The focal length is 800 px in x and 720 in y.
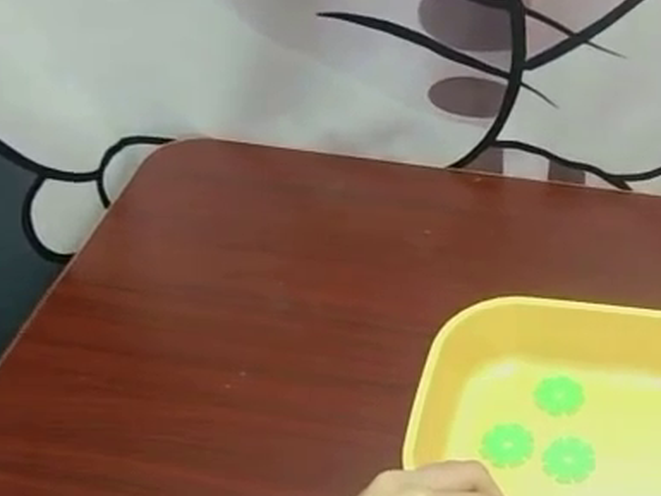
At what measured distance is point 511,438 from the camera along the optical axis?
1.551 ft

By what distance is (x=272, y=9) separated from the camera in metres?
0.61

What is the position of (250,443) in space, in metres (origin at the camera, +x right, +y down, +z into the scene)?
(-0.051, 0.138, 0.528)

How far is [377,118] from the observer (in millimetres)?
644

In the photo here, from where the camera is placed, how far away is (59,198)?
65.4cm

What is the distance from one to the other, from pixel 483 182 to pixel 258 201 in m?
0.18

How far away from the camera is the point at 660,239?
0.58 meters

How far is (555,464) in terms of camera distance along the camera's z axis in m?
0.46

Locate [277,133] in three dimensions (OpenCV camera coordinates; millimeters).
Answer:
(-37, -99, 690)

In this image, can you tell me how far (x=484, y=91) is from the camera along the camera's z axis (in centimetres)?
58.7

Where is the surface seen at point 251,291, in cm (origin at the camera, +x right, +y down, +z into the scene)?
(-5.4, 3.6, 61.0)

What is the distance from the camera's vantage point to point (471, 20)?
547 mm

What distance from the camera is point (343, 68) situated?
621mm
